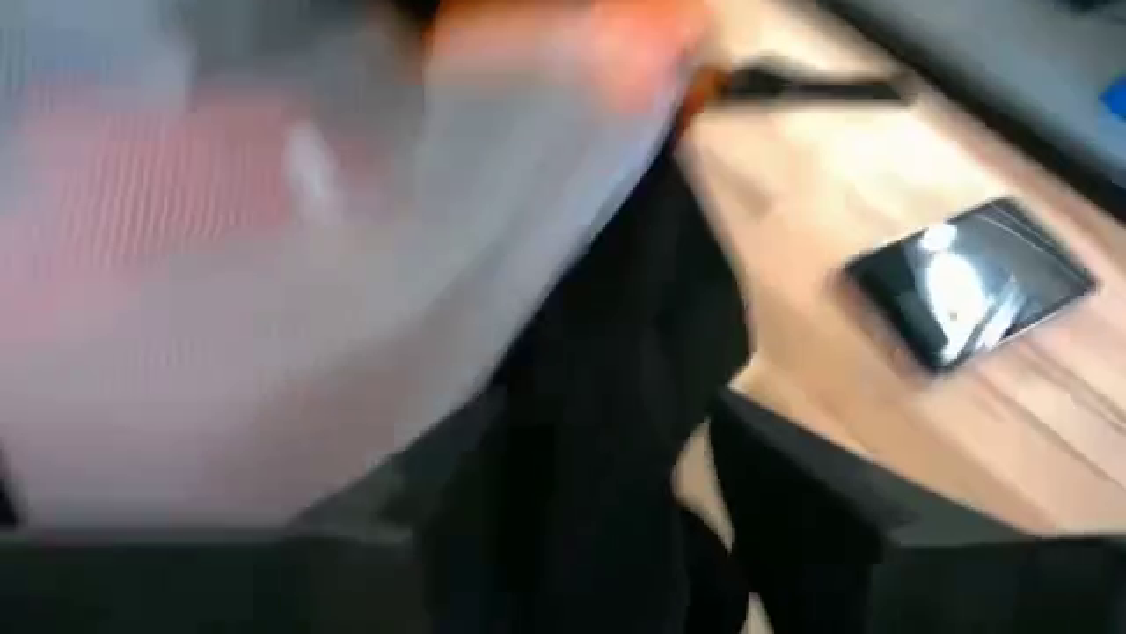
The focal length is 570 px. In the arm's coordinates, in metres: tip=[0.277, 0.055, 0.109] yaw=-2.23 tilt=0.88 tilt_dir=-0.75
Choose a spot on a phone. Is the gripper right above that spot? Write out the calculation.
Phone: pixel (979, 275)
Going straight down, the gripper lands at: (552, 526)
Gap right in the picture ≈ 0.232 m
Gap up in the picture ≈ 0.136 m
Picture right, in the arm's axes = (cos(yaw), sin(yaw)) = (cos(-2.23), sin(-2.23)) = (-0.612, -0.790)
Picture up, in the arm's axes = (-sin(yaw), cos(yaw)) = (0.790, -0.612)
Move = gap right * picture right + gap up * picture up = 0.232 * (-0.612, -0.790) + 0.136 * (0.790, -0.612) = (-0.035, -0.267) m
New position = tip + move = (0.277, 0.055) + (-0.035, -0.267) = (0.242, -0.212) m
Distance to move = sqrt((-0.035)^2 + (-0.267)^2) = 0.269 m
Lined up (within 0.02 m)? 0.269 >= 0.02, so no
